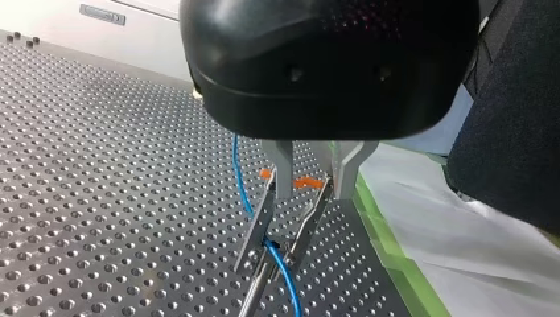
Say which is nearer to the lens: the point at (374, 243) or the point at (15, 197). the point at (15, 197)
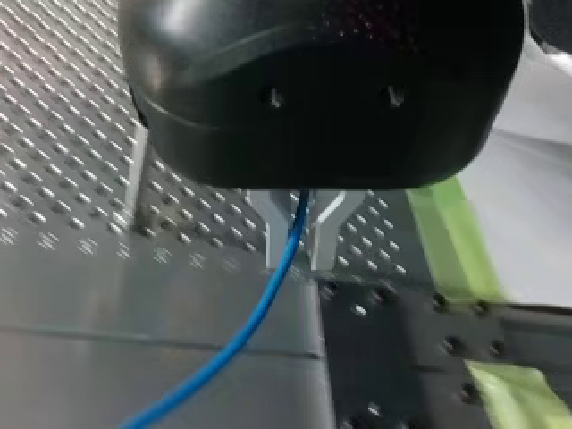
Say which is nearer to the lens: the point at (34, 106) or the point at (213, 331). the point at (213, 331)
